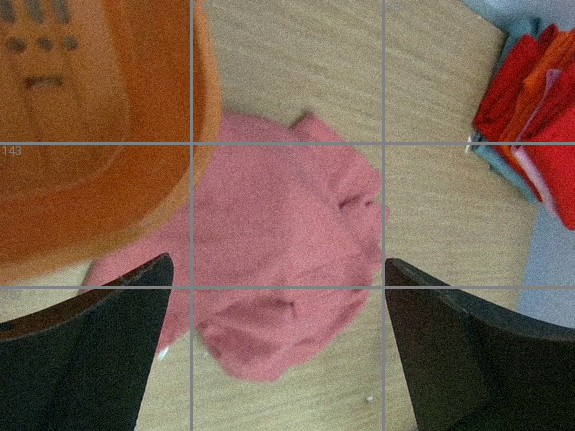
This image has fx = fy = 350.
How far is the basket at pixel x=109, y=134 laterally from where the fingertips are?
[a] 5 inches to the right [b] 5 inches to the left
b

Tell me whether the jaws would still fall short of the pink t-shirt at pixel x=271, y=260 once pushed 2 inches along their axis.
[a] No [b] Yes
b

